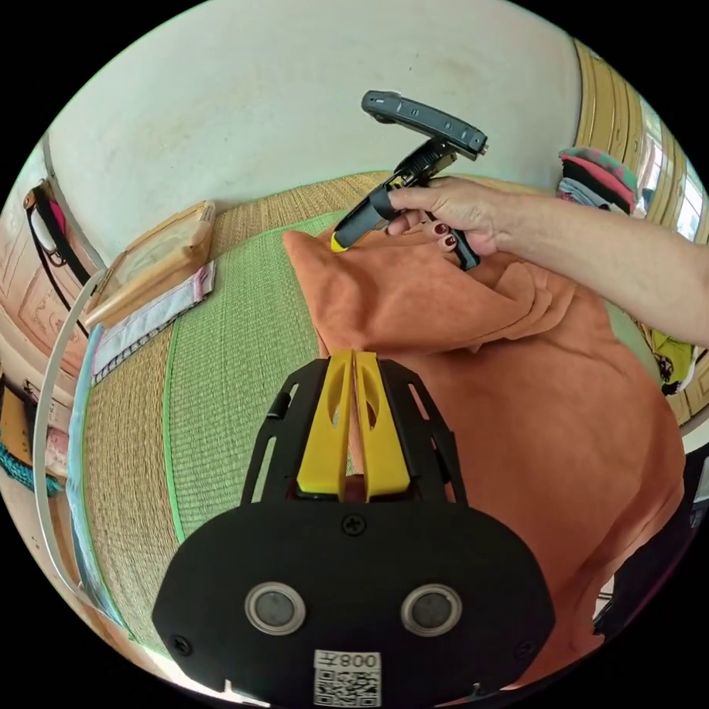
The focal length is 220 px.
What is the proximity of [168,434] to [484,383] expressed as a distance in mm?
398

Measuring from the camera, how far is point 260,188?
0.518m

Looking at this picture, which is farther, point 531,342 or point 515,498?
point 531,342

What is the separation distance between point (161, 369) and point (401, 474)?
37.1 centimetres

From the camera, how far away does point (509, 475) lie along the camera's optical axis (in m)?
0.171

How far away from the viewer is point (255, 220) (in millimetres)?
458

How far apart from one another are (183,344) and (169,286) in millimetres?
167

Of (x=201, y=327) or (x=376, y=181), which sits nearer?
(x=201, y=327)

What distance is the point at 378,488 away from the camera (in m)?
0.060

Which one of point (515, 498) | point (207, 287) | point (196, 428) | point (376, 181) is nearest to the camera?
point (515, 498)

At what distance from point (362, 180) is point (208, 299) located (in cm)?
56.3

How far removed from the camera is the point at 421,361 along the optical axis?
239 mm

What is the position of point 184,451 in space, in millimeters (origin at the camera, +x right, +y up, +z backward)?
(-207, -116, -199)

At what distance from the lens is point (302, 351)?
0.859 ft

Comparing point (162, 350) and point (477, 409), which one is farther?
point (162, 350)

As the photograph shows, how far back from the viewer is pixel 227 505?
0.172 m

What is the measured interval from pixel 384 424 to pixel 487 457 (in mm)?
181

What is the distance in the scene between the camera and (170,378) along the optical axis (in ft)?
0.816

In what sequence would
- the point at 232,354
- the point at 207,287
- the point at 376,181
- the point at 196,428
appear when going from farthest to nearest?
the point at 376,181, the point at 207,287, the point at 232,354, the point at 196,428

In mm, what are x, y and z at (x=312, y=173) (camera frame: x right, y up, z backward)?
(-131, 569, -538)

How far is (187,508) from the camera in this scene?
0.164 metres

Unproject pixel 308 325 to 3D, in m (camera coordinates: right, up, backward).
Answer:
(-0.061, 0.039, -0.282)

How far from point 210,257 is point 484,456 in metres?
0.590
